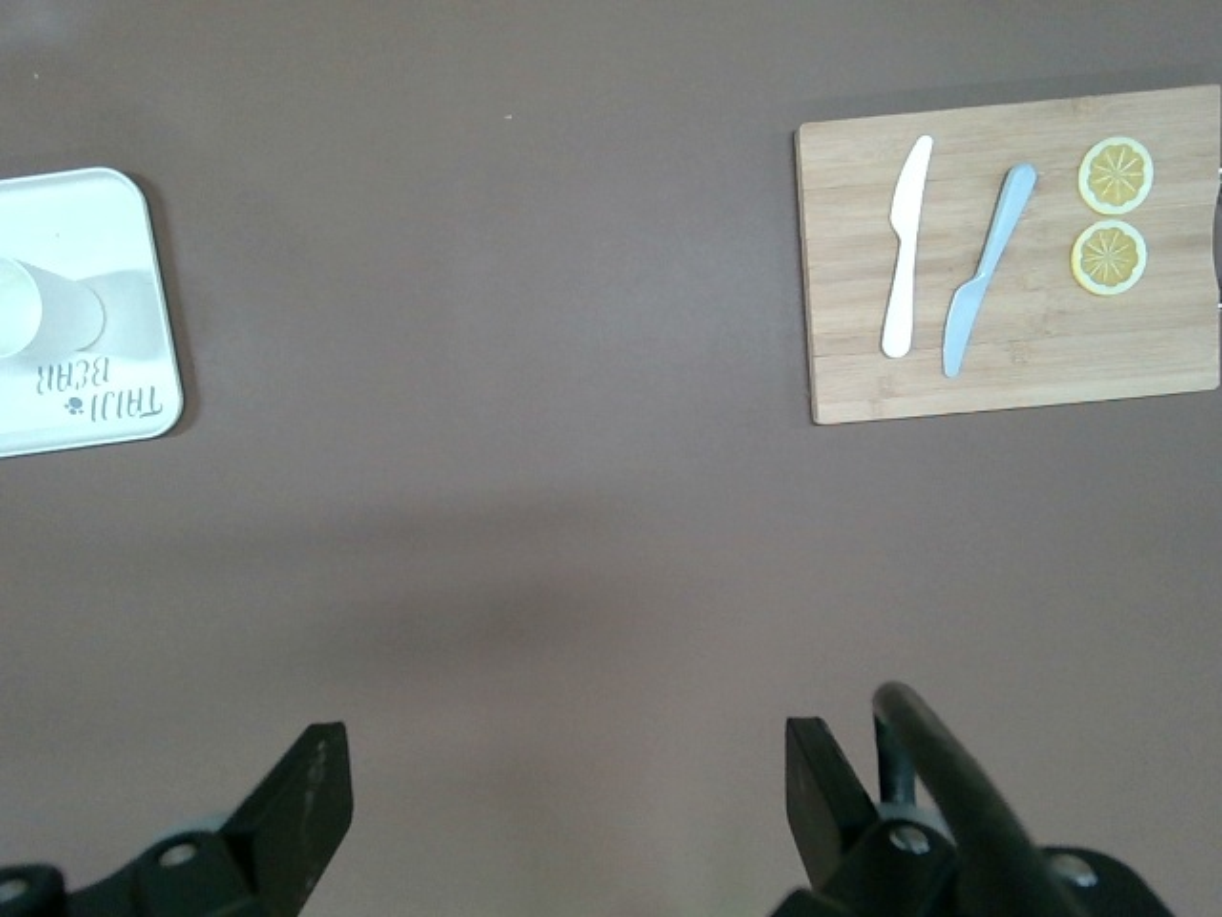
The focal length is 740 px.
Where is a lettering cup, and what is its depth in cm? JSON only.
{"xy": [52, 316], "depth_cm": 56.9}
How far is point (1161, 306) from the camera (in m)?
0.588
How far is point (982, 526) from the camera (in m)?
0.620
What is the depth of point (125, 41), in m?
0.589
